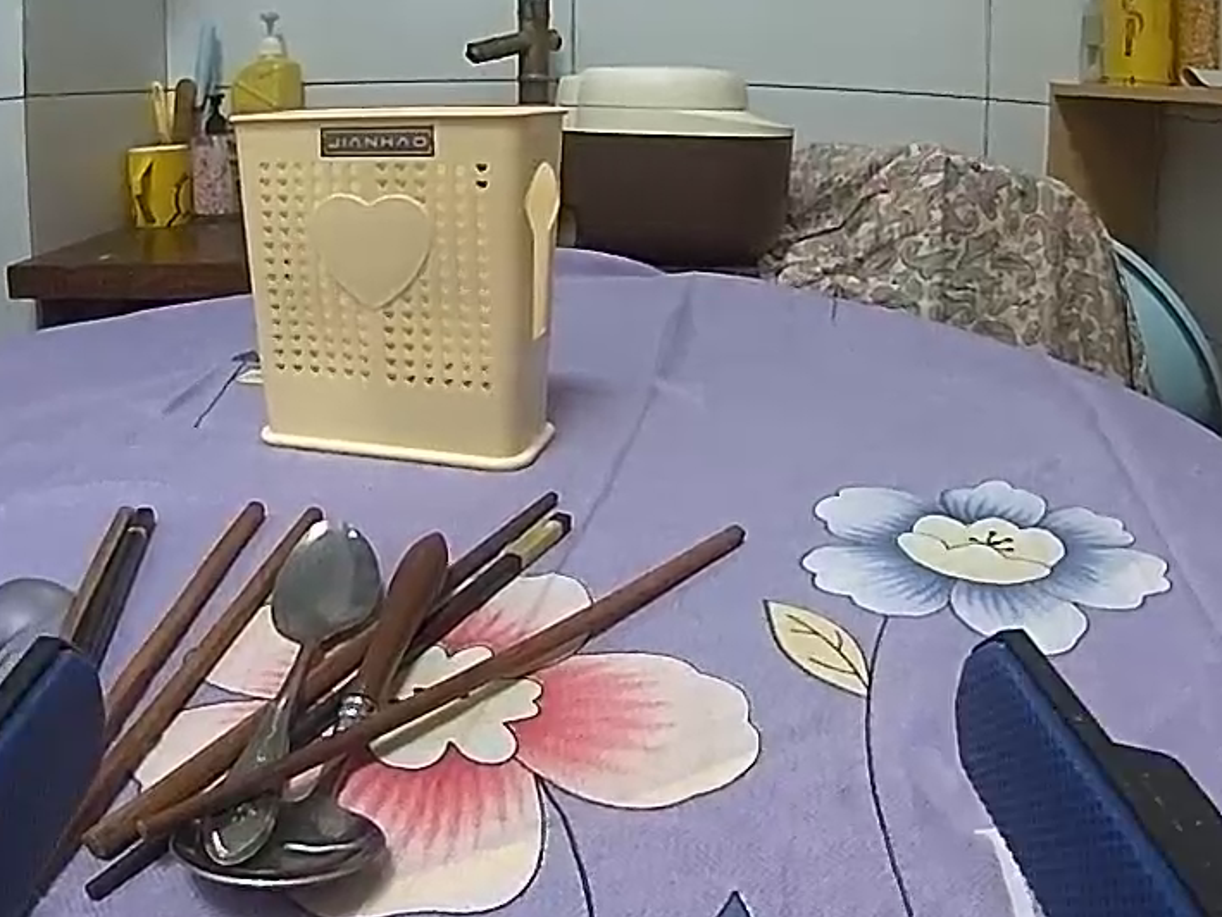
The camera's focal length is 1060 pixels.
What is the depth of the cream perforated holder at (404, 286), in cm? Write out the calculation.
True span ≈ 13.6 cm
Edges: (252, 287), (550, 287)
Span in the image = 550 − 252 = 298 px
Depth = focal length × true span / span in the image = 1060 × 13.6 / 298 = 48.4 cm
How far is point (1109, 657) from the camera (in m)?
0.285
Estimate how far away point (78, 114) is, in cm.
119.5
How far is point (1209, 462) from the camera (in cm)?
43.2
